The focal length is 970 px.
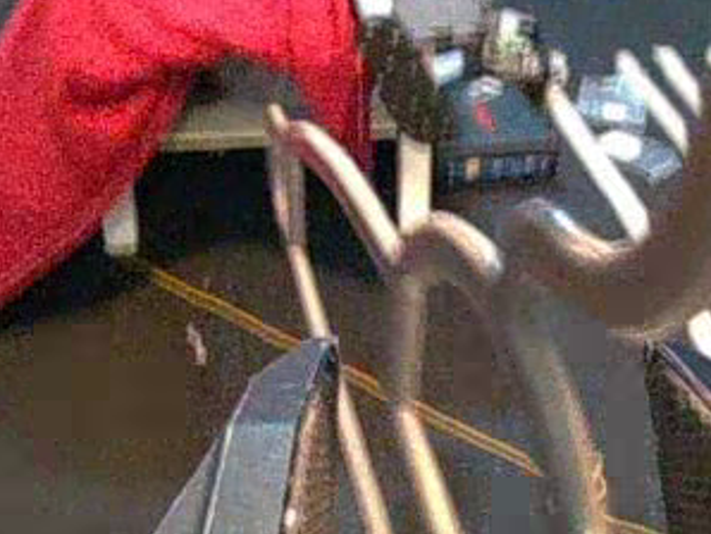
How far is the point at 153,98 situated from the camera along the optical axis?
1.13 meters

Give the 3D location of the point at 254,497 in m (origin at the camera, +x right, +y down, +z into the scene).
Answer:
(-0.008, 0.019, 0.083)

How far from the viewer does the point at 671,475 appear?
0.322 feet

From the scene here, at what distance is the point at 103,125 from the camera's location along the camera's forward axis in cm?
113.3

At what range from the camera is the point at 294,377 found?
0.327 ft

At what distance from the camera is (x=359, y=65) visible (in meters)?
1.13

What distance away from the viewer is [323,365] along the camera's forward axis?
3.99 inches

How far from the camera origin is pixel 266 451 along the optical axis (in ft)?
0.29

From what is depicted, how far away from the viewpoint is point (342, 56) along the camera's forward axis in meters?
1.12

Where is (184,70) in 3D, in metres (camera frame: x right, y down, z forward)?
(-0.200, -0.232, 1.146)

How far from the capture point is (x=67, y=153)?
115.3cm
